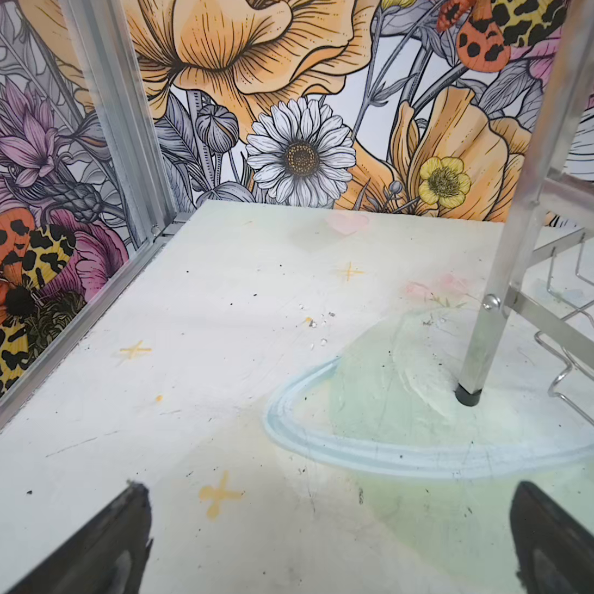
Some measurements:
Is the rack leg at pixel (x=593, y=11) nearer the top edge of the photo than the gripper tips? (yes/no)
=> Yes
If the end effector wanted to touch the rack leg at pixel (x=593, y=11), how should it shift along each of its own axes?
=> Right: 0.096 metres, up: 0.114 metres, forward: 0.097 metres
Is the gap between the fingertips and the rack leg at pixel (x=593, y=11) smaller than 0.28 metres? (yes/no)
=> Yes
